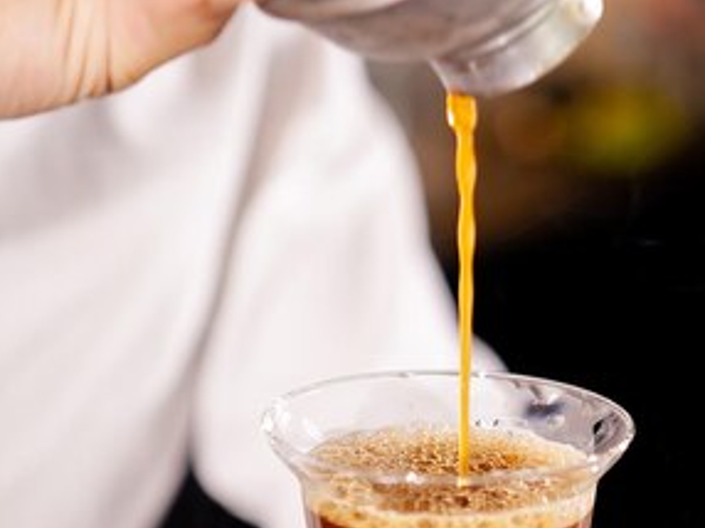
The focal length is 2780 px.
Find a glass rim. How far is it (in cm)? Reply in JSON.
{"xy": [449, 479], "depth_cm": 61.4}
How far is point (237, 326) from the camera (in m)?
0.96
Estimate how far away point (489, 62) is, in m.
0.58
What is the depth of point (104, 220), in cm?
92.5
